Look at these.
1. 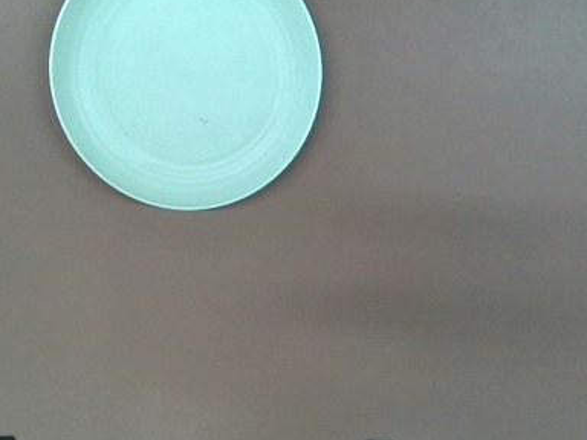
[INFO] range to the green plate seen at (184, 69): 506 mm
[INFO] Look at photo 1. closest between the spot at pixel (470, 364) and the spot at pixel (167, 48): the spot at pixel (167, 48)
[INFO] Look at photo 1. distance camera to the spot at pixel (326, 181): 550 mm
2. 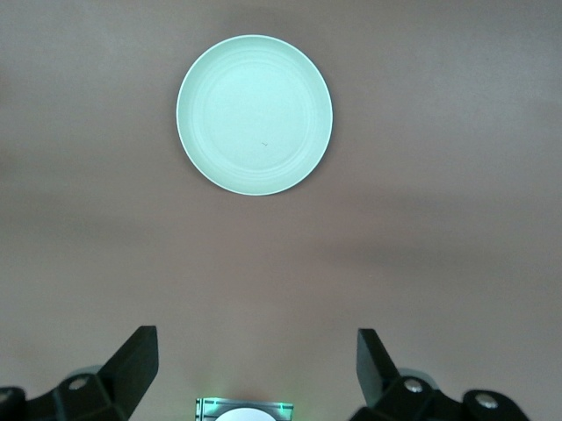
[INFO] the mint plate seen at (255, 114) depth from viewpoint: 510 mm
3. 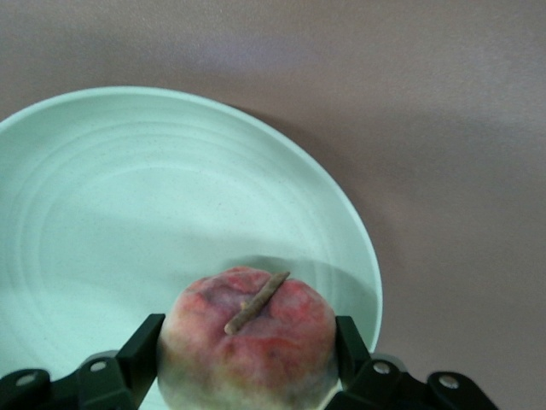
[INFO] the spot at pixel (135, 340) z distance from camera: 127 mm
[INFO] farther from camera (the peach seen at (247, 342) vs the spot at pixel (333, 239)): the spot at pixel (333, 239)
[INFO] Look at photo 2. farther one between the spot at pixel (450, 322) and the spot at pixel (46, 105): the spot at pixel (450, 322)
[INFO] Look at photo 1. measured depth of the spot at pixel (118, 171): 512 mm
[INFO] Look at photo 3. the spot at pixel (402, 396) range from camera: 100 mm
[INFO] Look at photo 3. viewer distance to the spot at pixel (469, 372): 207 mm
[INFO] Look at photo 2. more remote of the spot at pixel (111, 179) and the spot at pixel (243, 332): the spot at pixel (243, 332)
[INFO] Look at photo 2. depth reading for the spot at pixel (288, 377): 659 mm
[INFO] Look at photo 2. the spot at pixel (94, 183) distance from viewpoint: 540 mm
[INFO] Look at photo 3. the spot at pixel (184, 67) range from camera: 152 mm
